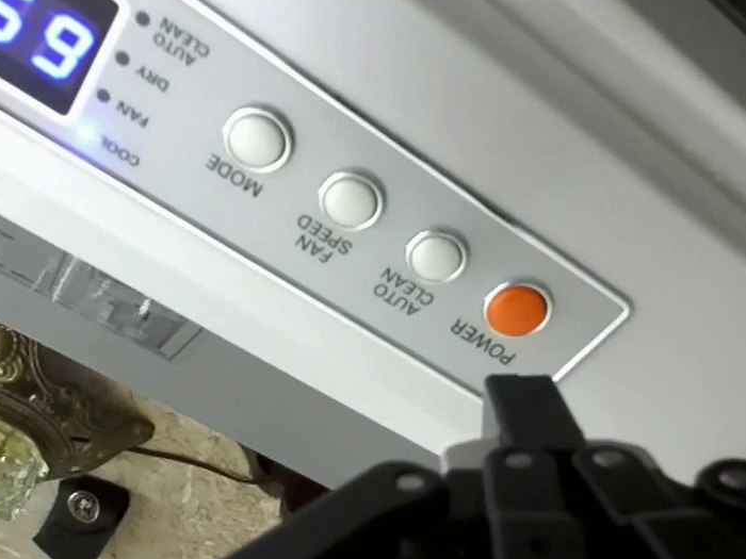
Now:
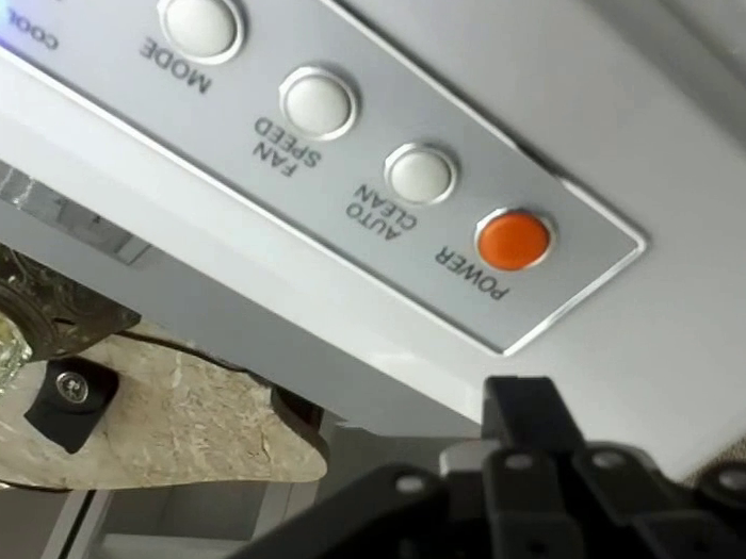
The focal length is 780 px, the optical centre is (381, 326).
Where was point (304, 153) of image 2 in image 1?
[338, 243]
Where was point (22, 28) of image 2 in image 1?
[111, 150]
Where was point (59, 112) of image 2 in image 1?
[134, 217]
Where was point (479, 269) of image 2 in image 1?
[488, 338]
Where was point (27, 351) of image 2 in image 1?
[43, 469]
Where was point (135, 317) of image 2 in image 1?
[149, 431]
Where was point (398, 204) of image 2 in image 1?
[417, 283]
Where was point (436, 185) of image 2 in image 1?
[449, 265]
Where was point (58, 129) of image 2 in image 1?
[132, 231]
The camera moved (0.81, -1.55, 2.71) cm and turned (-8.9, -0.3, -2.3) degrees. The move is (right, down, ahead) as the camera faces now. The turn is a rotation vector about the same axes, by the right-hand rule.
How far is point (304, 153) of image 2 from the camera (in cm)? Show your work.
Match in image 1: (338, 243)
Lens distortion: small
With the camera's turn undone = (338, 243) rotated by (8.9, 0.3, 2.3) degrees = (347, 116)
Disparity in x = 347 - 304 = 43 px
Pixels from centre = 347 - 381 = -34 px
Depth = (focal length * move right - pixels from centre * move ahead) / disparity = (780 * 0.81 - (-34) * 2.71) / 43 = (631.8 - (-92.14)) / 43 = 723.94 / 43 = 16.8 cm
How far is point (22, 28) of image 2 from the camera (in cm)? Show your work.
Match in image 1: (111, 150)
Lens distortion: small
With the camera's turn undone = (111, 150) rotated by (8.9, 0.3, 2.3) degrees = (112, 6)
Disparity in x = 112 - 22 = 90 px
Pixels from centre = 112 - 381 = -269 px
Depth = (focal length * move right - pixels from centre * move ahead) / disparity = (780 * 0.81 - (-269) * 2.71) / 90 = (631.8 - (-728.99)) / 90 = 1360.79 / 90 = 15.1 cm
